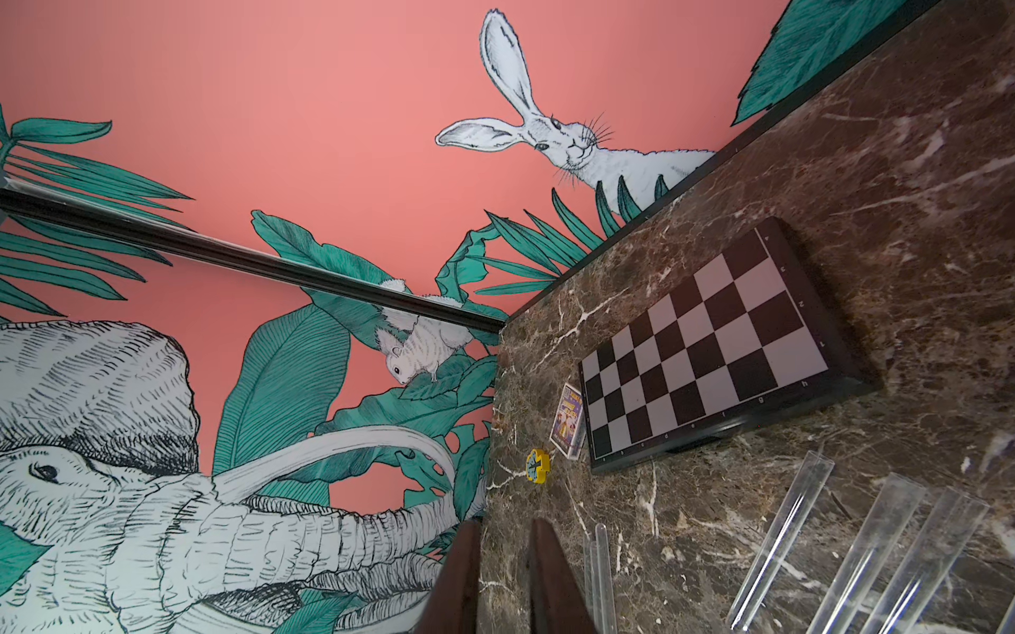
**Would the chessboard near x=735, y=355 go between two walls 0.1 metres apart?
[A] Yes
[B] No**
B

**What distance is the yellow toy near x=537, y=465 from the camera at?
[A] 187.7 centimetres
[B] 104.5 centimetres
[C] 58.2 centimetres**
C

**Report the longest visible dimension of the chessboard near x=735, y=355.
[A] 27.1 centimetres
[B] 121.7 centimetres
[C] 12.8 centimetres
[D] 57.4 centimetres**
A

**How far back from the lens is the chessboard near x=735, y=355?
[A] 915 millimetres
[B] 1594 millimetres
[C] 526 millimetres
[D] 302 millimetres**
D

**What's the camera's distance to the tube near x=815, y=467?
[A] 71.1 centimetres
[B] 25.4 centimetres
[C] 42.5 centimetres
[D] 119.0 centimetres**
B

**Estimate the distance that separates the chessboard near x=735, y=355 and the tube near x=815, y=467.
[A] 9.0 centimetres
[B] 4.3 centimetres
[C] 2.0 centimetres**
A

